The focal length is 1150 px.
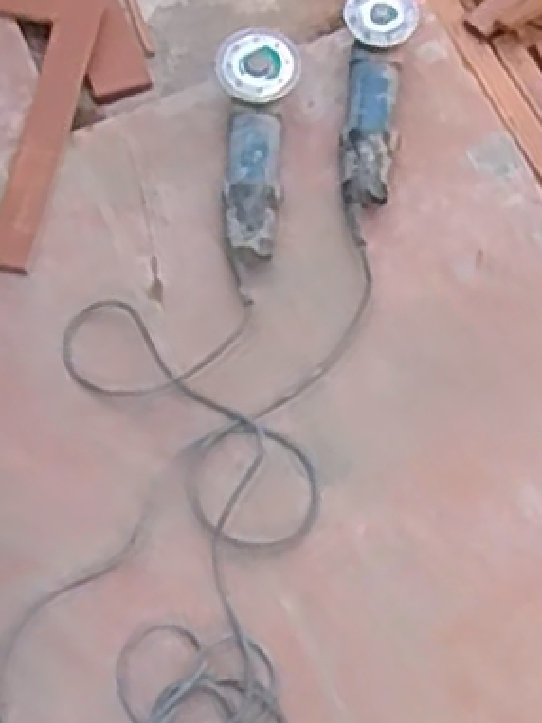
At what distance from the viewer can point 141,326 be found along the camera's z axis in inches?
53.64

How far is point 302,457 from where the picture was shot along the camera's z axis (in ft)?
4.282

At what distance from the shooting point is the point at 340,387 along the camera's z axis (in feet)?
4.365

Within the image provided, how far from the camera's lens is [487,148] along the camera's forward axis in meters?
1.479

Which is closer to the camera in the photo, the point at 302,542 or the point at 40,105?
the point at 302,542

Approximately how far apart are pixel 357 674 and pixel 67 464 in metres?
0.400

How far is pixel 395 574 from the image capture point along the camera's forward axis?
126.9cm

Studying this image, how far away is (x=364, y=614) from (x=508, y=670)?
16.7 cm

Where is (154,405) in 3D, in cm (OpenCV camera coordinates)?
(-13.4, 5.2, 132.4)

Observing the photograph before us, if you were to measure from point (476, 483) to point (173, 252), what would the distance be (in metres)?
0.455

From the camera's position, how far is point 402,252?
139.9cm

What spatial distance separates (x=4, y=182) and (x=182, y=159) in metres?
0.222

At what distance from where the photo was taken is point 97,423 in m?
1.323

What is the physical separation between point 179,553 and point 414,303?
40.7cm

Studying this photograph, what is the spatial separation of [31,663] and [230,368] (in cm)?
39.2

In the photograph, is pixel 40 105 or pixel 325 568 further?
pixel 40 105

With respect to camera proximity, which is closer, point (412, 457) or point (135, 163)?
point (412, 457)

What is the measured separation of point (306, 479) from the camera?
1300 mm

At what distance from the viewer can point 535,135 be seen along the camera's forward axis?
4.933 feet

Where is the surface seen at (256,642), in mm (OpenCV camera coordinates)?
(-15, 304, 1235)

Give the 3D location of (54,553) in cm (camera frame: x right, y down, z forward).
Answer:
(-24.0, 21.4, 127.8)
